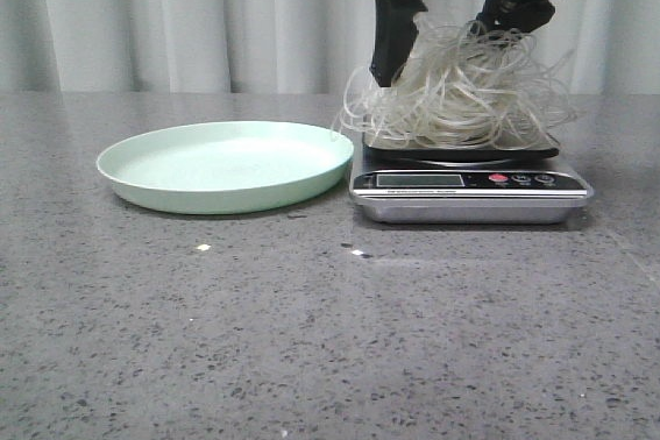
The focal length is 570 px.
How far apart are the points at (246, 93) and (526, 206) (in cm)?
59.2
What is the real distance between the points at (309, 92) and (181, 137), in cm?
31.1
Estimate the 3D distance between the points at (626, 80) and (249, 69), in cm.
53.9
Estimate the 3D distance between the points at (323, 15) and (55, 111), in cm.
42.8
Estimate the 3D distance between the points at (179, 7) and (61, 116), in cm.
29.4
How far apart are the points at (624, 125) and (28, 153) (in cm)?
86.6
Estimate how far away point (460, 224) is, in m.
0.345
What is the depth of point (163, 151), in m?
0.478
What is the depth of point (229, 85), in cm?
80.6
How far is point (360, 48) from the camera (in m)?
0.767
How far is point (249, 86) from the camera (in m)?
0.817
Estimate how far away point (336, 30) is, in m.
0.810
